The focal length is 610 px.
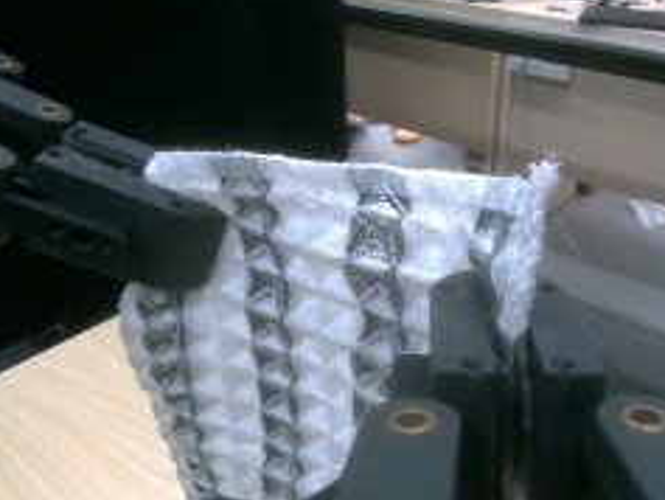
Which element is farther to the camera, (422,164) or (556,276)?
(422,164)

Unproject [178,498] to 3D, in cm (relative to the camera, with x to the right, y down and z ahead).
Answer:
(-11.4, 18.7, 47.4)

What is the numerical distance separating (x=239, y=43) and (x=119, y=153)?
4.454 feet

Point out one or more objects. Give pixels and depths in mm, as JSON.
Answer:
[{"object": "cloth", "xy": [304, 321], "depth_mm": 135}]

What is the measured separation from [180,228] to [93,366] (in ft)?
1.702

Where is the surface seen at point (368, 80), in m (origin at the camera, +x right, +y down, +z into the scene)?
(0.129, -0.560, 2.051)

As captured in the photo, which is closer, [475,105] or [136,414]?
[136,414]

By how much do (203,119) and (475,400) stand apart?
4.821ft

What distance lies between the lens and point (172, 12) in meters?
1.336

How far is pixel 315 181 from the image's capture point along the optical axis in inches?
4.87

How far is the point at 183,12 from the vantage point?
1352mm

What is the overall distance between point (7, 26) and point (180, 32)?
32.1 cm

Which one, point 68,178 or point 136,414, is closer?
point 68,178

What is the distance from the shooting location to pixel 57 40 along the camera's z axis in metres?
1.224

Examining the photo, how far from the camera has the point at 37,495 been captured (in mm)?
492

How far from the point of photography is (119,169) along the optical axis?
154 mm

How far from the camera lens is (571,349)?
2.85 inches

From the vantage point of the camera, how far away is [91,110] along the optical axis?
130.6cm
